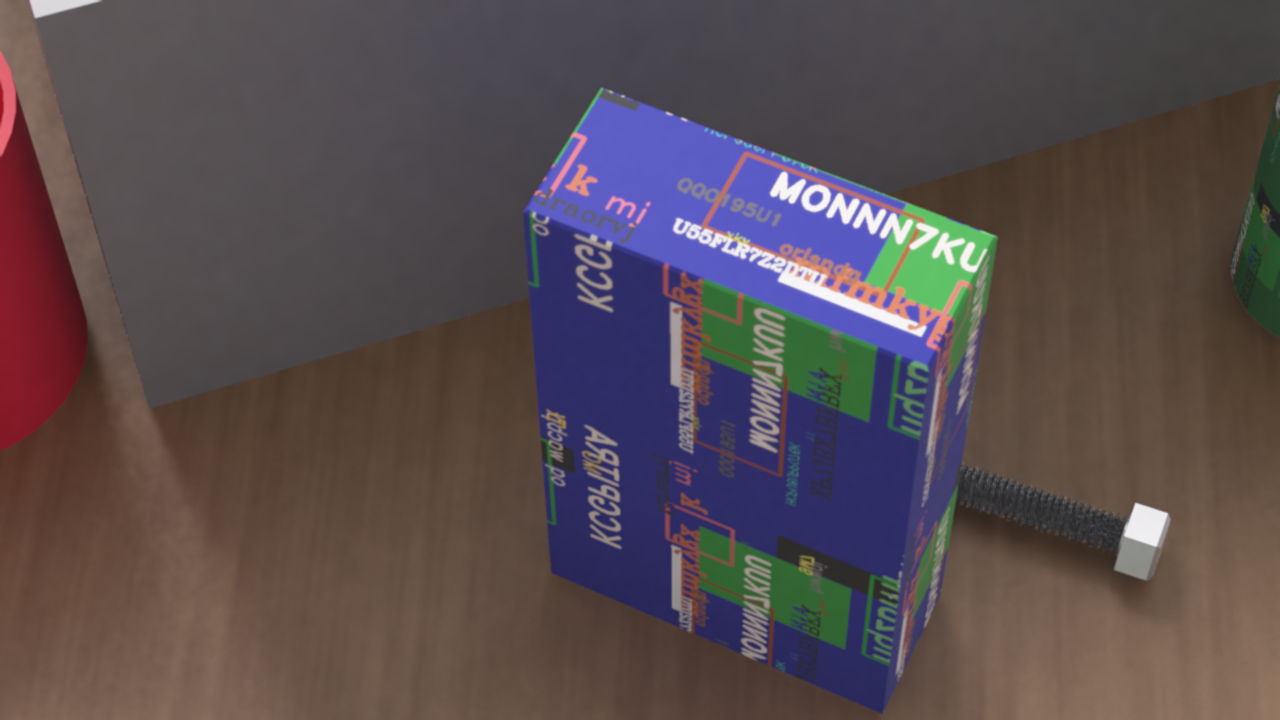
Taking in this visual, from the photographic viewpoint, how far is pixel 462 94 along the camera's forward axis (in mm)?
738

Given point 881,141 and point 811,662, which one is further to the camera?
point 881,141

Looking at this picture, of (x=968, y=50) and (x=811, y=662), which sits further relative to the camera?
(x=968, y=50)

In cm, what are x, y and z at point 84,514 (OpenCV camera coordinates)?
(-15.3, 4.3, 78.5)

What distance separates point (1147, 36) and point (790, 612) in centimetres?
21.3

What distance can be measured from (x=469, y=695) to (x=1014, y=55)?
0.237 m

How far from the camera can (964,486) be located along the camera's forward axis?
0.771 meters

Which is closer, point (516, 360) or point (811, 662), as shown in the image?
point (811, 662)

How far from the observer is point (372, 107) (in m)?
0.729

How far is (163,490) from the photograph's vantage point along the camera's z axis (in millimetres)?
789

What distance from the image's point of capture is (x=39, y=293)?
0.767 m

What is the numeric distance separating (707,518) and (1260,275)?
0.624ft

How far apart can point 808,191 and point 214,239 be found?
0.189 metres

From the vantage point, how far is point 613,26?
0.736 m

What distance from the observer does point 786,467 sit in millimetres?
670

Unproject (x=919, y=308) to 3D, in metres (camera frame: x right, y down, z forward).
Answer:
(0.061, -0.011, 0.618)

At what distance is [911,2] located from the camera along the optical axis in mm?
771

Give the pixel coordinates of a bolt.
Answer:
[1057,515]
